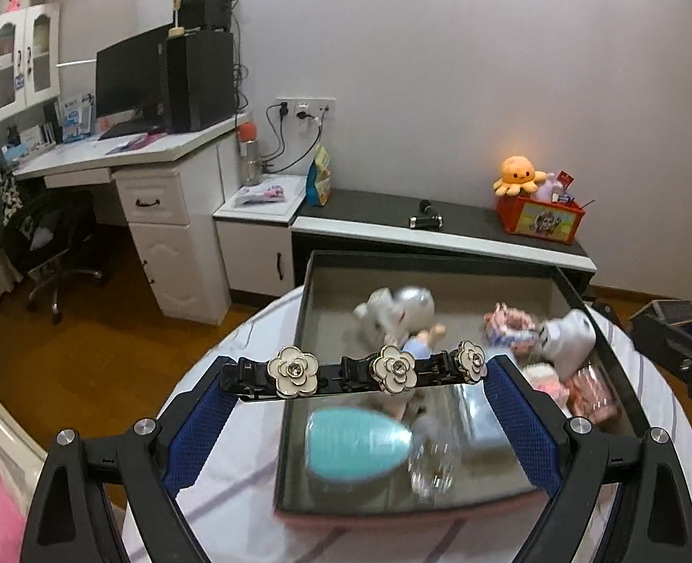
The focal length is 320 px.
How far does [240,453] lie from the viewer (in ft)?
0.669

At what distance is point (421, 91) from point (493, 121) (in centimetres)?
31.2

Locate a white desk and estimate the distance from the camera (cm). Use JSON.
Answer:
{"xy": [175, 183], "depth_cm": 83.9}

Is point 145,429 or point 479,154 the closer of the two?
point 145,429

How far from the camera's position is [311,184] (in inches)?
45.38

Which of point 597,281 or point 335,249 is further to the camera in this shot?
point 597,281

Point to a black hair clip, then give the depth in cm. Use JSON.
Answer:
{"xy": [336, 376], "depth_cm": 10.1}

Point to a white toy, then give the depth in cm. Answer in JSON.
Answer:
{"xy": [398, 313], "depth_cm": 26.0}

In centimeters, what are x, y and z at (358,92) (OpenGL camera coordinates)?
(4.2, 73.0, -108.3)

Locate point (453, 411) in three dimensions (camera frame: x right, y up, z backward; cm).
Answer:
(8.0, -9.9, -21.9)

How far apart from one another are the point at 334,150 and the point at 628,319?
5.968 feet

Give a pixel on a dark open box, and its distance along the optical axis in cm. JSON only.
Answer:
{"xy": [292, 439], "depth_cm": 18.5}

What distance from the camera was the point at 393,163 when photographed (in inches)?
48.90

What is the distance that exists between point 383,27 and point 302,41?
31.4 cm

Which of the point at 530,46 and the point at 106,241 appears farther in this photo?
the point at 106,241

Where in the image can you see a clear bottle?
[432, 463]

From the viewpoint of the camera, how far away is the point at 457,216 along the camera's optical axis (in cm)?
119.5

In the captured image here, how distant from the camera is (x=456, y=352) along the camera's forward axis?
0.106m

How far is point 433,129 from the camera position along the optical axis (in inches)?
44.44

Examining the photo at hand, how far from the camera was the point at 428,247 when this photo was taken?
102.0cm

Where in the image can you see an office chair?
(46,240)

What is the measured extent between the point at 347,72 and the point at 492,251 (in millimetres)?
862

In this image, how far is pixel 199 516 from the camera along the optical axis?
0.158 m
